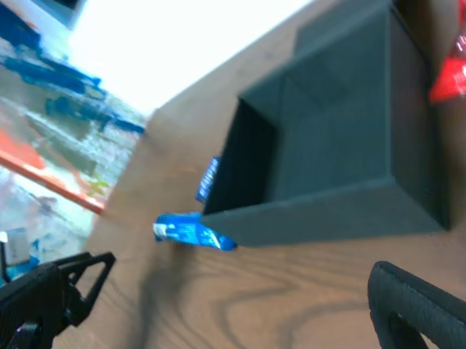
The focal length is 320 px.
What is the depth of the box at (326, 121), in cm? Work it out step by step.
Real size ≈ 20.8 cm
Endpoints: (230, 129), (431, 113)
Size in the image = √((431 - 230)² + (129 - 113)²) = 202 px
Depth = focal length · real size / size in the image = 320 · 20.8 / 202 = 33.0 cm
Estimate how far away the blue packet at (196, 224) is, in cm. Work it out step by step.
Real size ≈ 4.5 cm
Endpoints: (193, 245), (198, 212)
Size in the image = √((198 - 193)² + (245 - 212)²) = 33 px
Depth = focal length · real size / size in the image = 320 · 4.5 / 33 = 43.6 cm
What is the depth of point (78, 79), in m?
1.029
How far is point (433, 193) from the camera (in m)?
0.218
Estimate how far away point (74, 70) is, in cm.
102.4
